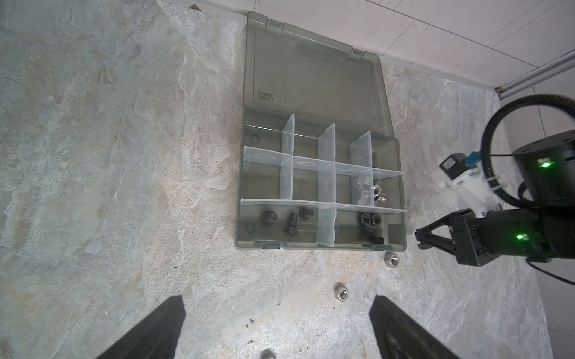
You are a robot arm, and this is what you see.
1. If this photo were rotated 180 degrees, which would then sit nearer the top edge, the lid or the screw near [290, 231]?
the screw
2. Would a sideways shift to the camera's left take the gripper toward or away from the lid?
away from
3. To nudge the lid with the gripper, which way should the gripper head, left or right, from the camera's view?
right
4. Hit the small silver nut near [392, 259] from its left side, as seen in the image: would it move toward the picture's middle?
no
